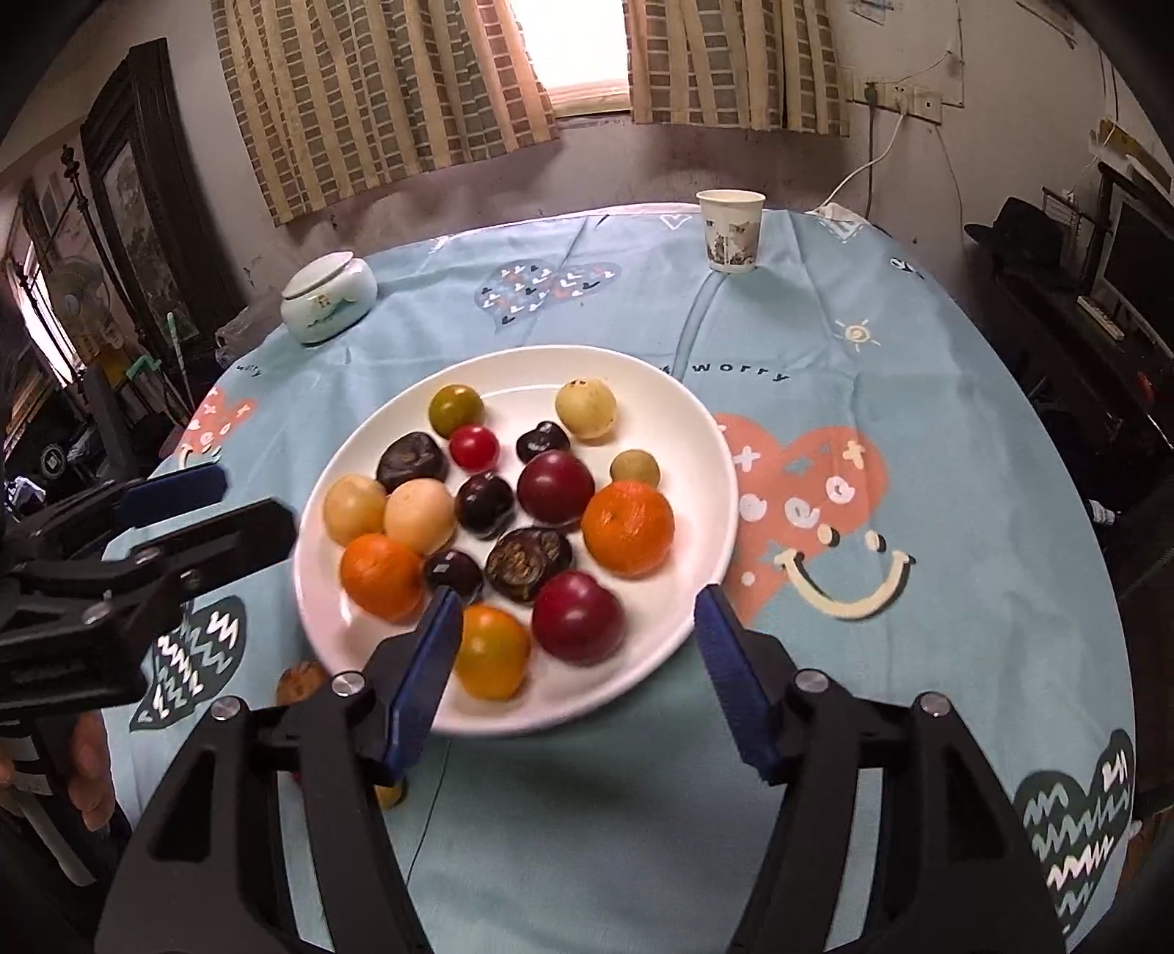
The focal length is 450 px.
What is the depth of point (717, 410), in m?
0.293
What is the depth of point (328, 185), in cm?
89.1
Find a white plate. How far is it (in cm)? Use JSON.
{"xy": [705, 456], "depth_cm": 23.7}
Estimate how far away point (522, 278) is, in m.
0.488
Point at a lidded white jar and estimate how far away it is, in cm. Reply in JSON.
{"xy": [329, 298], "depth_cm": 45.9}
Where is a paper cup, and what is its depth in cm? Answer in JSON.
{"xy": [728, 230], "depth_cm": 38.7}
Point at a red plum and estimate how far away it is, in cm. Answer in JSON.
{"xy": [578, 617], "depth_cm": 17.6}
